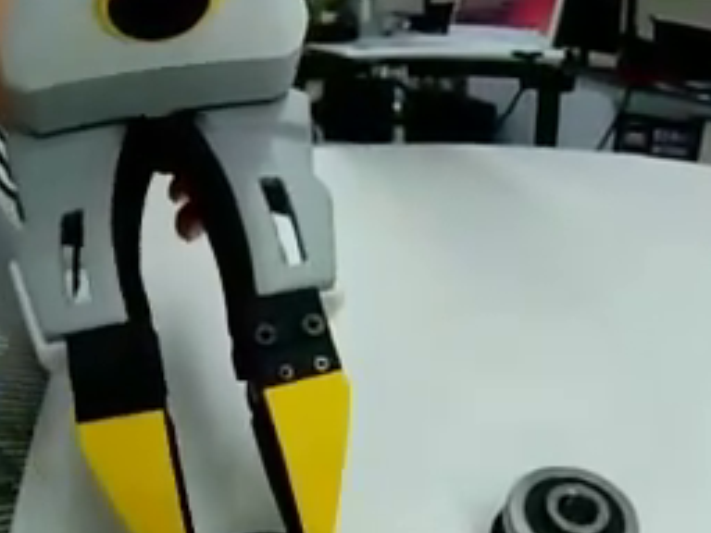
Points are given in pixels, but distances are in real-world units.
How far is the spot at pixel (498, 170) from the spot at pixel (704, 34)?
257.7 cm

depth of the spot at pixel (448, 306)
29.5 cm

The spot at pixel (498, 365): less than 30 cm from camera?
yes

